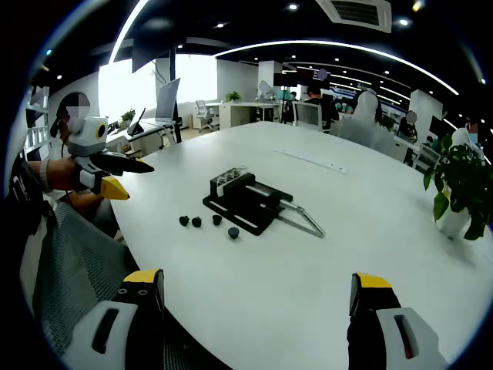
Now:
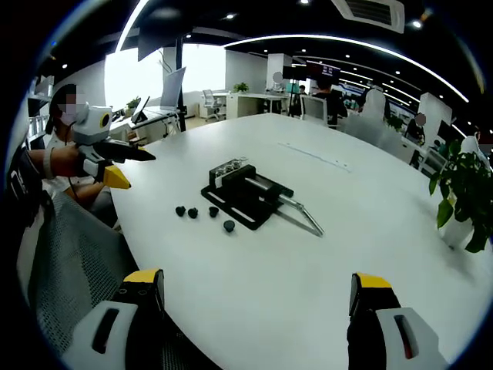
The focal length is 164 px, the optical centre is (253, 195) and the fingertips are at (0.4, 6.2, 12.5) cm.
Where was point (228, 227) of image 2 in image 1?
[232, 233]
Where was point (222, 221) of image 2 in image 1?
[226, 229]
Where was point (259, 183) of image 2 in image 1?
[260, 190]
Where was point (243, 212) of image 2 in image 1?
[246, 219]
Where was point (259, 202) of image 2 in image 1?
[261, 208]
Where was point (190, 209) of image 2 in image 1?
[194, 218]
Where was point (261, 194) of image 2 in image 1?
[262, 201]
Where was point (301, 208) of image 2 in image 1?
[302, 211]
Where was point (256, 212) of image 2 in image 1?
[259, 218]
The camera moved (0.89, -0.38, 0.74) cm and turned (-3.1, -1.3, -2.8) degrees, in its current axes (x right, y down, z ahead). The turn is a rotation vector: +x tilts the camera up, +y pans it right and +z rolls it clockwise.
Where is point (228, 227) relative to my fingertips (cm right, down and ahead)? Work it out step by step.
Match in image 1: (232, 233)
Lens distortion: small
Without the rotation = (232, 233) rotated by (3.1, 1.3, 2.8) degrees = (234, 223)
Shift in x = 234 − 228 = 6 px, too small to triangulate
Estimated depth ≈ 25.1 cm
Right of the camera ≈ -4.0 cm
Down from the camera ≈ 4.9 cm
Offset = (right, down, depth) − fingertips = (-4.0, 4.9, 25.1) − (0.4, 6.2, 12.5) = (-4.4, -1.3, 12.6) cm
Between the fingers? no
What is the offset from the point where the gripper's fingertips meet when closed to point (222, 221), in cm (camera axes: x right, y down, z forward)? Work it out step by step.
Match in image 1: (226, 229)
Lens distortion: small
Without the rotation = (226, 229) rotated by (3.1, 1.3, 2.8) degrees = (229, 218)
Shift in x = 229 − 222 = 7 px, too small to triangulate
Estimated depth ≈ 27.1 cm
Right of the camera ≈ -5.2 cm
Down from the camera ≈ 4.5 cm
Offset = (right, down, depth) − fingertips = (-5.2, 4.5, 27.1) − (0.4, 6.2, 12.5) = (-5.6, -1.7, 14.6) cm
Between the fingers? no
